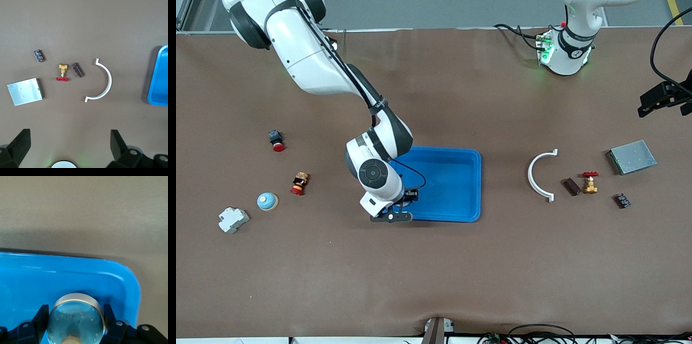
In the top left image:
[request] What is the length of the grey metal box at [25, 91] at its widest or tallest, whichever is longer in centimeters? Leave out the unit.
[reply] 13.8
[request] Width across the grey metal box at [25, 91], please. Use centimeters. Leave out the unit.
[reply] 9.8
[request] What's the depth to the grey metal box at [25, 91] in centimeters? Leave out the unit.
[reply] 58.1
